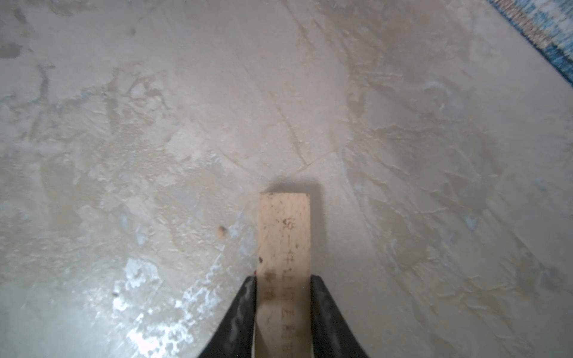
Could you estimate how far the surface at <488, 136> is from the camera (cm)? Its depth is about 12.8 centimetres.
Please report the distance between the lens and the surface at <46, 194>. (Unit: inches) About 4.0 inches.
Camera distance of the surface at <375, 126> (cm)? Estimated at 12.3 centimetres.
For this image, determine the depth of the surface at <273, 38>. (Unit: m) Around 0.128 metres.
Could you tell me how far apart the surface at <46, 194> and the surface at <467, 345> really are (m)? Somewhere around 0.229 metres.
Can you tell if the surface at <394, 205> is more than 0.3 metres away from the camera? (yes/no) no
